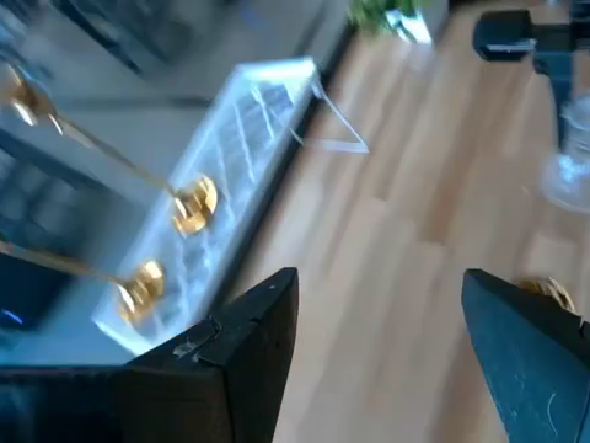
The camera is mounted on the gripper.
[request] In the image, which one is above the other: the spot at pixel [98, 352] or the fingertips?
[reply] the fingertips
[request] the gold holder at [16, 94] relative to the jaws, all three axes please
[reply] left 0.272 metres, then up 0.046 metres, then forward 0.231 metres
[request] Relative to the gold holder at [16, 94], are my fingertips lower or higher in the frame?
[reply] lower
